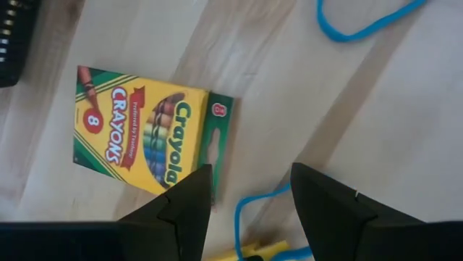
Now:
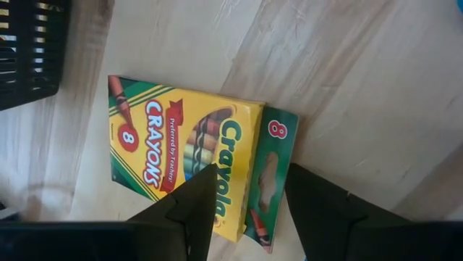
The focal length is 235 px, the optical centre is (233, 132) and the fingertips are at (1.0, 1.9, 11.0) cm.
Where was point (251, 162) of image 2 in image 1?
[199, 136]
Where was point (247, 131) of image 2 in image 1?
[196, 111]
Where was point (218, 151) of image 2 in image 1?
[173, 128]
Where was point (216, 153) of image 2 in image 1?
[171, 129]
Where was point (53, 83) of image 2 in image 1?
[13, 73]
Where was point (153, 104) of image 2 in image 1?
[118, 90]
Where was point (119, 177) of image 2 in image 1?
[81, 159]
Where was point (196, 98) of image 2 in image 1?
[156, 85]
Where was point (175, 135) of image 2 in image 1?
[137, 116]
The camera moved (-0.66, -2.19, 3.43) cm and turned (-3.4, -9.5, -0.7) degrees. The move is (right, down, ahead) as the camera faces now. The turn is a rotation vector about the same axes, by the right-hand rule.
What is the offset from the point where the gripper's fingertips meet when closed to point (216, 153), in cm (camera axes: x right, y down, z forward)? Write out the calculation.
In image 1: (171, 129)
Lens distortion: small
Corrected for the turn = (171, 129) rotated by (3.4, 9.5, 0.7) degrees = (211, 115)
Shift in y = 115 - 153 = -38 px
Pixels from centre = 115 - 132 = -17 px
Depth = (focal length × move down - pixels from centre × move ahead) / shift = (235 × (-2.19) - (-17) × 3.43) / (-38) = (-514.65 - (-58.31)) / (-38) = -456.34 / (-38) = 12.0 cm
Right of the camera = (x - centre x) × depth / focal length = (216 - 233) × 12.0 / 235 = -0.9 cm
Down from the camera = (y - centre y) × depth / focal length = (153 - 132) × 12.0 / 235 = 1.1 cm
Offset = (right, down, depth) - fingertips = (-0.9, 1.1, 12.0) - (1.0, 1.9, 11.0) = (-1.9, -0.8, 1.0) cm
Is that point where the fingertips would close? maybe
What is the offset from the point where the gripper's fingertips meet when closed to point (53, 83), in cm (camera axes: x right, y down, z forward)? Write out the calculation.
In image 1: (13, 73)
Lens distortion: small
Corrected for the turn = (13, 73) rotated by (3.4, 9.5, 0.7) degrees = (75, 64)
Shift in x = 75 - 53 = 22 px
Pixels from centre = 75 - 233 = -158 px
Depth = (focal length × move right - pixels from centre × move ahead) / shift = (235 × (-0.66) - (-158) × 3.43) / 22 = (-155.1 - (-541.94)) / 22 = 386.84 / 22 = 17.6 cm
Right of the camera ≈ -13.7 cm
Down from the camera ≈ -3.8 cm
Offset = (right, down, depth) - fingertips = (-13.7, -3.8, 17.6) - (1.0, 1.9, 11.0) = (-14.7, -5.7, 6.6) cm
Is that point where the fingertips would close? no
